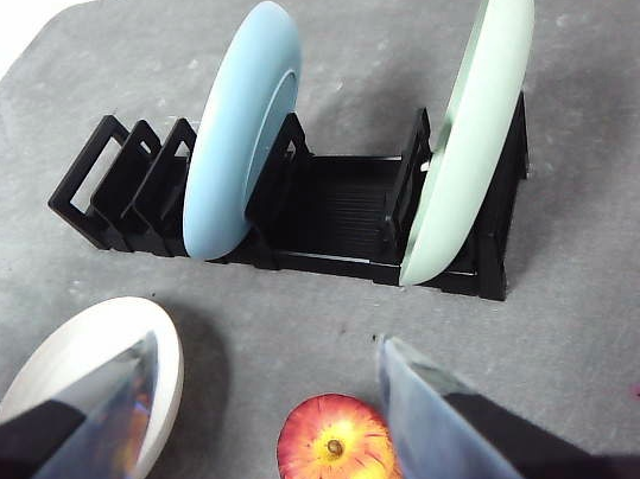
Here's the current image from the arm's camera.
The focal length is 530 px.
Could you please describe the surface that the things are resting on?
They are resting on a mottled grey surface.
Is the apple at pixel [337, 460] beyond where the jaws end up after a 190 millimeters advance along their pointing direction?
Nope.
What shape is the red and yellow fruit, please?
Roughly round
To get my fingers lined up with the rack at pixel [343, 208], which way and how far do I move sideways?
Probably 65 millimeters to the right.
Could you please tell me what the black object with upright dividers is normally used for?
Holding dishes upright
